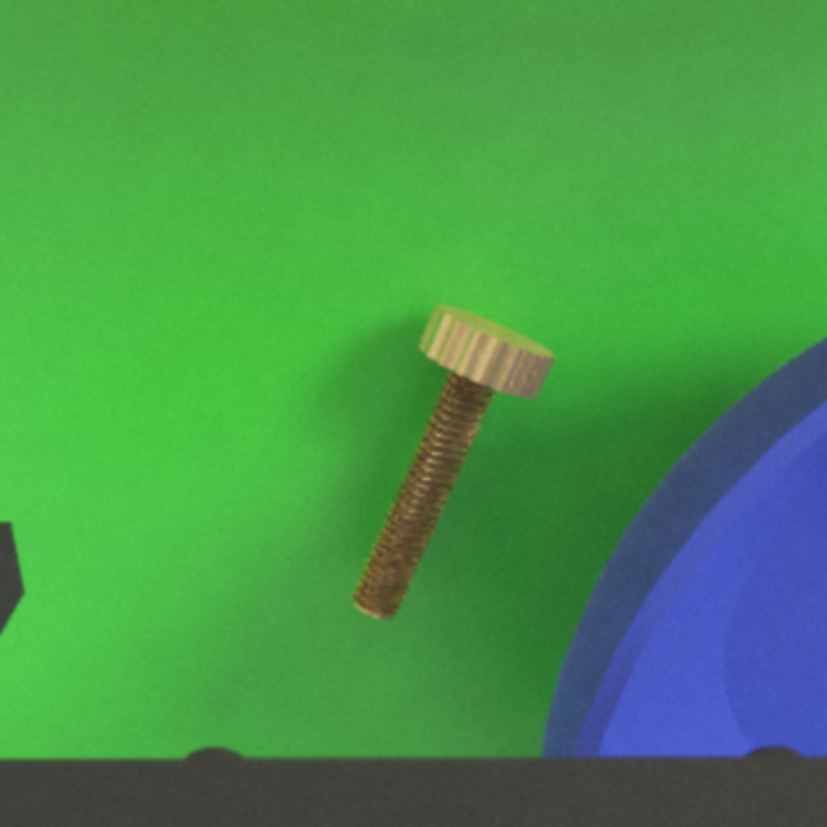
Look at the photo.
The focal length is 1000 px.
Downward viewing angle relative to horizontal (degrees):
72
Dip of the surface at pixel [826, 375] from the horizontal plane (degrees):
87
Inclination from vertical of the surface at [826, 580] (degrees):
90
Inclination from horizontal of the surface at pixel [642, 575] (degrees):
87
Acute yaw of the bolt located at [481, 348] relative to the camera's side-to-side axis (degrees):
67
